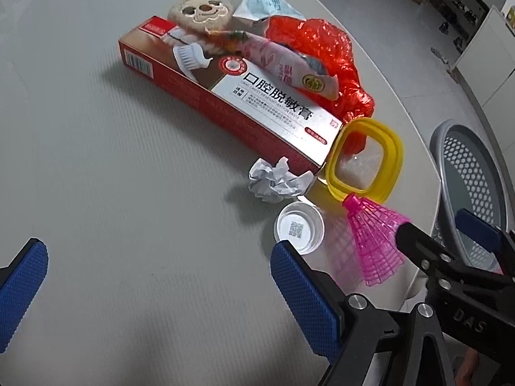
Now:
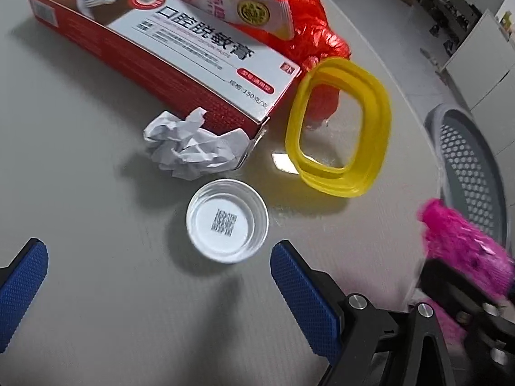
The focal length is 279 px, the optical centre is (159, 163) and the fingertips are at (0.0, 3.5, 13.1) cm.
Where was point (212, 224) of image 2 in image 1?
[289, 231]
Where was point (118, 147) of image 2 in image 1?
[221, 182]
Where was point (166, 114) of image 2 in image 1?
[260, 160]
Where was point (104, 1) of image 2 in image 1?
[200, 64]
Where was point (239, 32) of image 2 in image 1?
[301, 96]
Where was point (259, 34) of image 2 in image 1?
[314, 96]
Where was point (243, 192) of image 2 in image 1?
[307, 209]
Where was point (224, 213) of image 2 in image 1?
[295, 223]
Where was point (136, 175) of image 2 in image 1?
[237, 201]
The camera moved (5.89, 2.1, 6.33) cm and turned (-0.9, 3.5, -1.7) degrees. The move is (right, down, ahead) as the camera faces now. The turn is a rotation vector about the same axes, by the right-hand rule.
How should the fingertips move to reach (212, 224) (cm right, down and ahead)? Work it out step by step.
In image 1: (289, 231)
Lens distortion: too large to triangulate
Depth by eye: about 13.4 cm
Right of the camera = (x - centre x) * depth / focal length = (212 - 159) * 13.4 / 279 = 2.5 cm
Down from the camera = (y - centre y) * depth / focal length = (224 - 163) * 13.4 / 279 = 2.9 cm
From the fingertips = (right, down, depth) - fingertips = (2.5, 2.9, 13.4) - (0.0, 3.5, 13.1) = (2.5, -0.6, 0.3) cm
Between the fingers? maybe
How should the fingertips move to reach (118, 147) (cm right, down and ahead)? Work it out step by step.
In image 1: (221, 182)
Lens distortion: small
With the camera's turn undone = (221, 182) rotated by (0.9, -3.5, 1.7) degrees = (203, 179)
Parallax in x = 203 - 118 = 85 px
Pixels from centre = 203 - 159 = 44 px
Depth = (focal length * move right - pixels from centre * move ahead) / parallax = (279 * 5.89 - 44 * 6.33) / 85 = (1643.31 - 278.52) / 85 = 1364.79 / 85 = 16.1 cm
Right of the camera = (x - centre x) * depth / focal length = (118 - 159) * 16.1 / 279 = -2.4 cm
Down from the camera = (y - centre y) * depth / focal length = (147 - 163) * 16.1 / 279 = -0.9 cm
From the fingertips = (right, down, depth) - fingertips = (-2.4, -0.9, 16.1) - (0.0, 3.5, 13.1) = (-2.4, -4.4, 3.0) cm
Between the fingers? no
